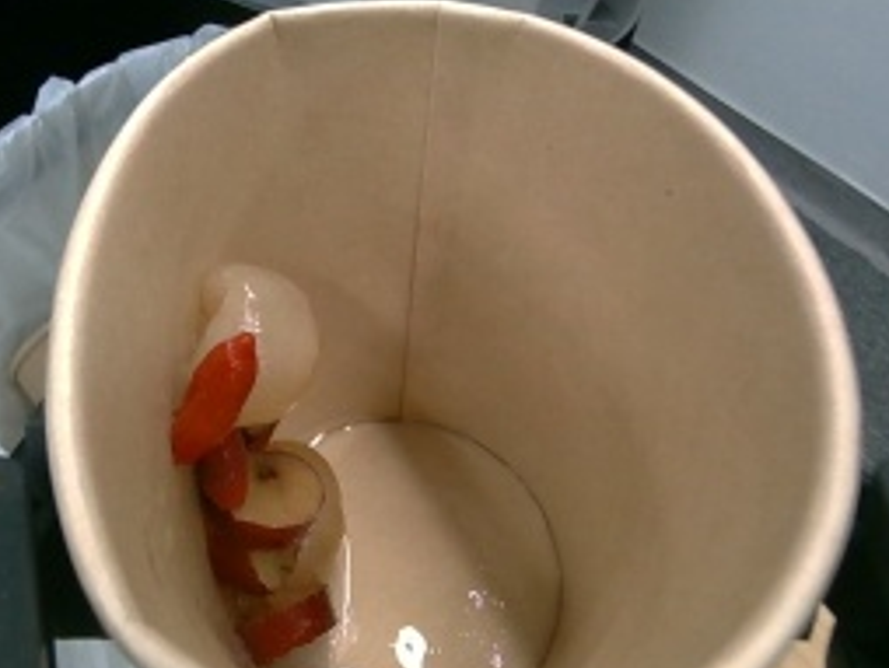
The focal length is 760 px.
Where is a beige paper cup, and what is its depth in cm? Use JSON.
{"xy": [537, 239], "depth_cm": 13.0}
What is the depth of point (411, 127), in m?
0.124
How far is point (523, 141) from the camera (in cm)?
11.6
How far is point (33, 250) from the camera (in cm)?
27.8
